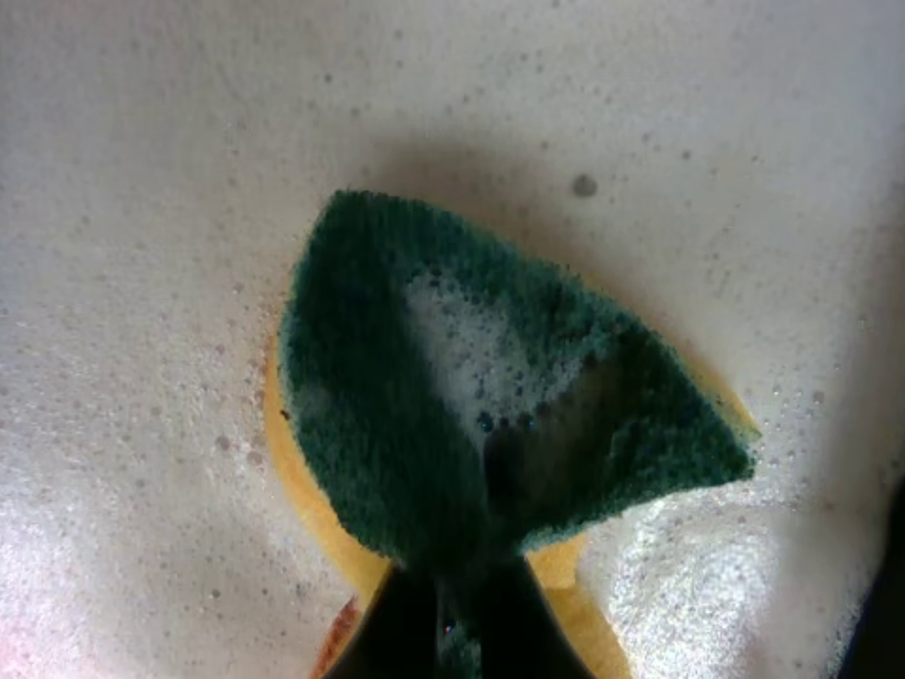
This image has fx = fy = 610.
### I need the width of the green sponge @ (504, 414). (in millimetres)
52 millimetres.

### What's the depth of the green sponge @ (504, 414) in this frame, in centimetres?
7.7 centimetres.

